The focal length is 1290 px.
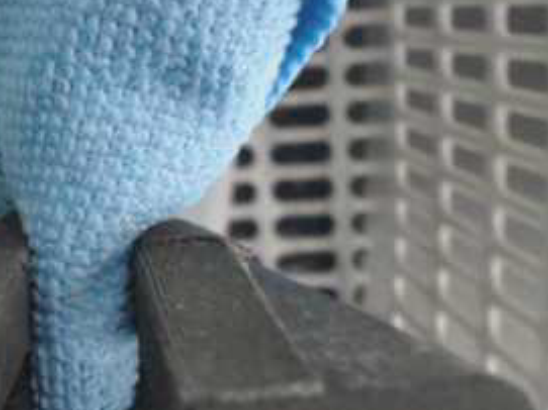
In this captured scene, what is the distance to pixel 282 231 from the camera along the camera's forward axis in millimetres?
491

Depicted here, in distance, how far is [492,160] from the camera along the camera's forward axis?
383 millimetres

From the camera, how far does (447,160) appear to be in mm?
420

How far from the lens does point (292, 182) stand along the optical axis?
19.09 inches

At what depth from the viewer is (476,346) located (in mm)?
410

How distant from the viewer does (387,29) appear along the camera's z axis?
0.459m

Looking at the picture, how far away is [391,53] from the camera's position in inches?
17.90

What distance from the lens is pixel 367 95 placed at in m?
0.468

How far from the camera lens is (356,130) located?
47.3cm
